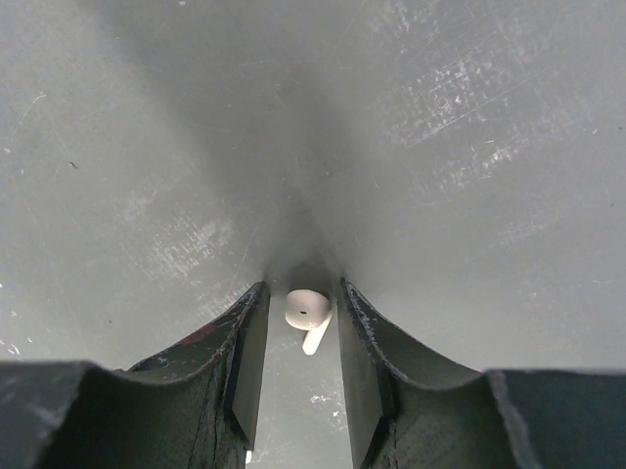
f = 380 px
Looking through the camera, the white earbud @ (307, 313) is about 0.147 meters away.
